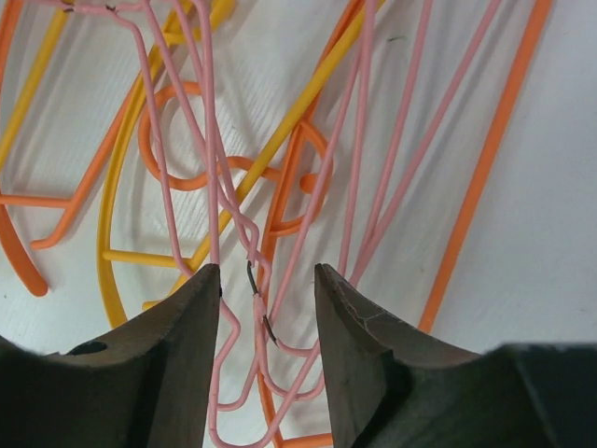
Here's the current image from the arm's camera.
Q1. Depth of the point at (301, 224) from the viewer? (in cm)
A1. The depth is 22.0 cm.

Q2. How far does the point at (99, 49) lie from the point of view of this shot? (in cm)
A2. It's roughly 23.6 cm from the lens.

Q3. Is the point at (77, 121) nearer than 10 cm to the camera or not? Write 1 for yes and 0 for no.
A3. 0

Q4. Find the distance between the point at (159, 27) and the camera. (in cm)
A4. Roughly 22.2 cm from the viewpoint.

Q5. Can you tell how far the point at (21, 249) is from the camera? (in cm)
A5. I'd say 26.5 cm.

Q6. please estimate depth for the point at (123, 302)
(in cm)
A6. 26.4 cm.

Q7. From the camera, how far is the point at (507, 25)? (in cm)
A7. 19.7 cm, roughly.

